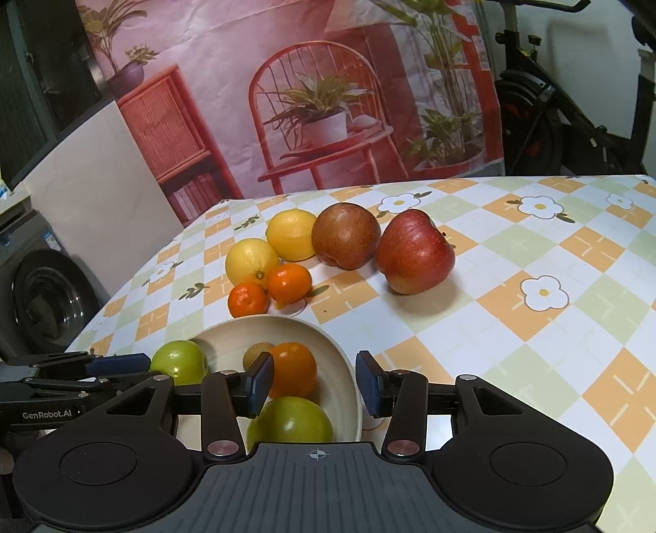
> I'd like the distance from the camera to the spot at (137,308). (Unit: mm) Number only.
408
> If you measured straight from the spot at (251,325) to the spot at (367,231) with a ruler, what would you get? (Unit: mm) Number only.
129
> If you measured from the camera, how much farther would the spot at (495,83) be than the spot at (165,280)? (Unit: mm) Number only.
431
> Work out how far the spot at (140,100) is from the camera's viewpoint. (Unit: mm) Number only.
643
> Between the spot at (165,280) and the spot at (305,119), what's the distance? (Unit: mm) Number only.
642
